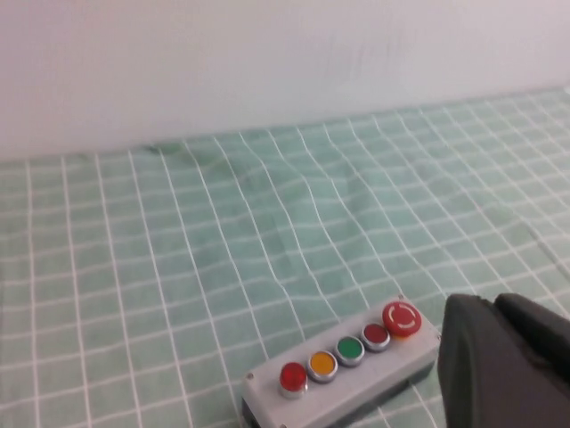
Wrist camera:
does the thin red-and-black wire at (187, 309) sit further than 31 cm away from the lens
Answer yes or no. I don't see any thin red-and-black wire in this image.
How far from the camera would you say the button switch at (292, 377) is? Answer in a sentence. The z-distance from the camera to the button switch at (292, 377) is 48.8 cm.
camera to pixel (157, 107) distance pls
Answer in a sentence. Pixel (157, 107) has a depth from the camera of 79.3 cm.
